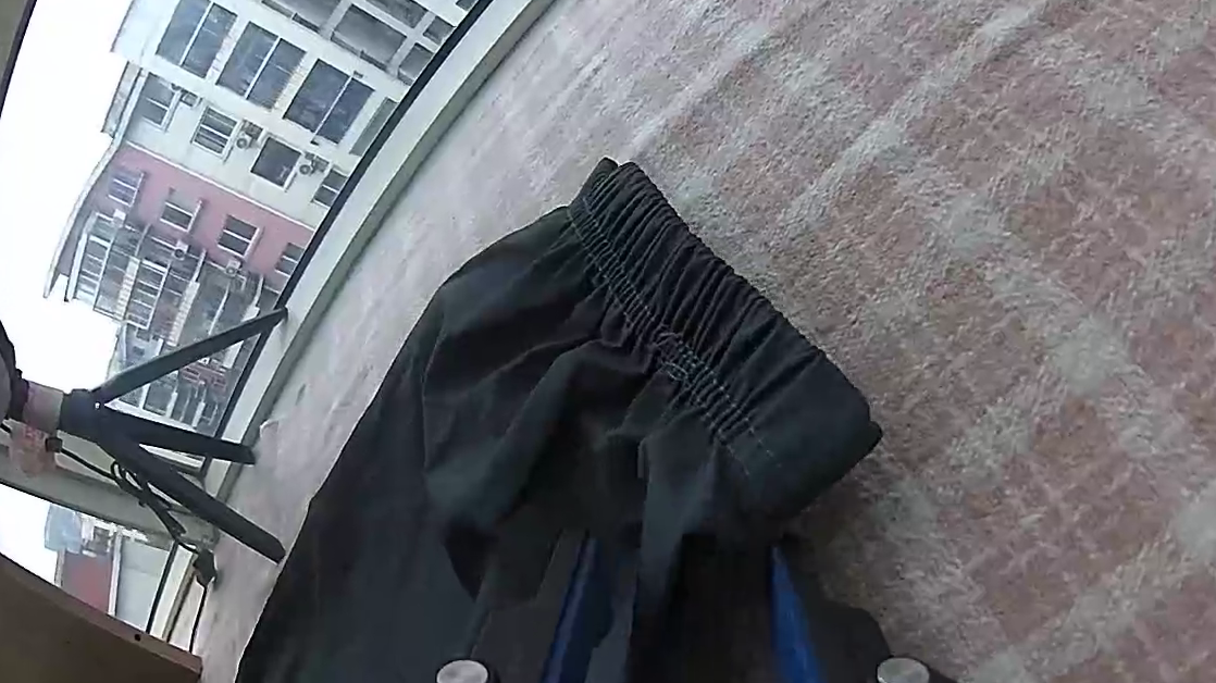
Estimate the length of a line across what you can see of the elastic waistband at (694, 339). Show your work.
Actual span ≈ 2.8 cm
Edges: (661, 366), (757, 290)
Span in the image = √((757 − 661)² + (366 − 290)²) = 122 px
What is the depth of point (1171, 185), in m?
0.103
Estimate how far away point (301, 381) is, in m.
0.424
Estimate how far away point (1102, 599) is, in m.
0.094
